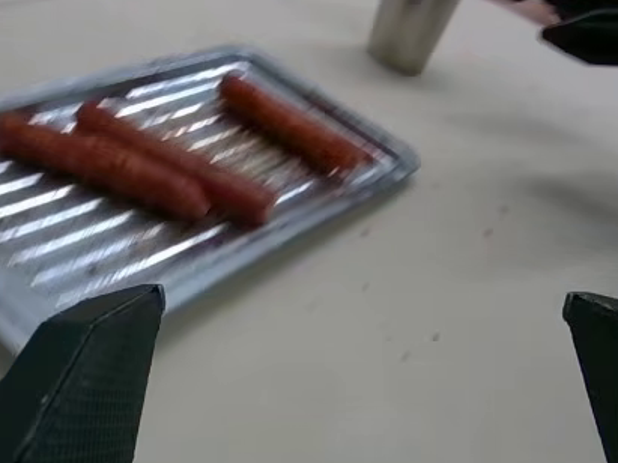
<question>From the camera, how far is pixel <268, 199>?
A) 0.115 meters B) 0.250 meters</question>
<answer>B</answer>
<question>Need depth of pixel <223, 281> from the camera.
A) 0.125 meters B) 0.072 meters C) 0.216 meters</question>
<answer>C</answer>
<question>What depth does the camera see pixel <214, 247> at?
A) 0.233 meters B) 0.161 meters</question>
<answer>A</answer>
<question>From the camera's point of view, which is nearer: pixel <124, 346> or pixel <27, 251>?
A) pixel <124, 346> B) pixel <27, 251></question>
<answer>A</answer>
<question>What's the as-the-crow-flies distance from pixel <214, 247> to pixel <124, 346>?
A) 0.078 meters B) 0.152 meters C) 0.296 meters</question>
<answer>B</answer>
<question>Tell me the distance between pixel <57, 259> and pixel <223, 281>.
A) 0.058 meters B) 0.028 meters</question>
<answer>A</answer>
